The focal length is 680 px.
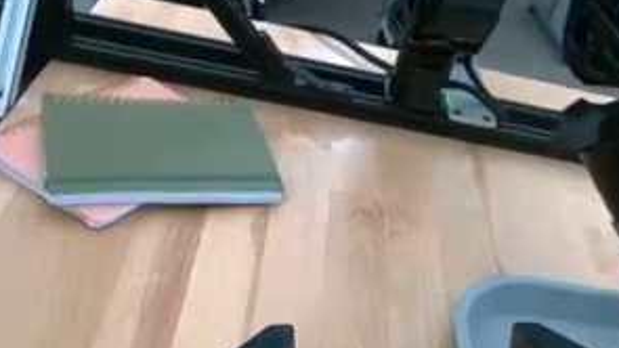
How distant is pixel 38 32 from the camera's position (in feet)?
1.983

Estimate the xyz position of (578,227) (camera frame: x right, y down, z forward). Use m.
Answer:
(0.236, 0.047, 0.584)

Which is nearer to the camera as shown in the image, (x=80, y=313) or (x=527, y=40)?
(x=80, y=313)

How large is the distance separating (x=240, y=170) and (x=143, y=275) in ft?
0.411

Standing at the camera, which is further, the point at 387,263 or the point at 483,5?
the point at 483,5

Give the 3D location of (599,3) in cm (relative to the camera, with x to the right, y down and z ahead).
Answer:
(15.9, -9.3, 37.4)

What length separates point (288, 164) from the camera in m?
0.576

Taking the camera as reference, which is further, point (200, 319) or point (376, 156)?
point (376, 156)

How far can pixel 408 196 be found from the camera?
57.2cm

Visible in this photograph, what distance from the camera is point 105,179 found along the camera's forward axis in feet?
1.596

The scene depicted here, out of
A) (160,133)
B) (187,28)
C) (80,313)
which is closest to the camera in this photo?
(80,313)

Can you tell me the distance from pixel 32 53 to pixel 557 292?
1.555 feet

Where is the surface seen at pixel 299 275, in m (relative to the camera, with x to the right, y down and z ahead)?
(-0.007, 0.071, 0.469)

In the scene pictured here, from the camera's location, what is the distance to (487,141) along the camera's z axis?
664 millimetres

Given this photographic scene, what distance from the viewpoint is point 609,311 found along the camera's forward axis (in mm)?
486

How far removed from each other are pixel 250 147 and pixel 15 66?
0.660ft

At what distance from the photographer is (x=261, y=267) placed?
0.468 m

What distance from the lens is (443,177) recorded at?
604 millimetres

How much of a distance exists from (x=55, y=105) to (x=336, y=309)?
0.275 meters

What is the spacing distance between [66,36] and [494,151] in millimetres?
412

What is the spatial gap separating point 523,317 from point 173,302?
246 mm

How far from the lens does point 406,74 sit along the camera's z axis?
2.138 ft

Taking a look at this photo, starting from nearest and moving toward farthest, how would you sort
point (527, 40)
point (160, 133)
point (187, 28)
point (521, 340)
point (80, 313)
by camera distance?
point (521, 340) → point (80, 313) → point (160, 133) → point (187, 28) → point (527, 40)
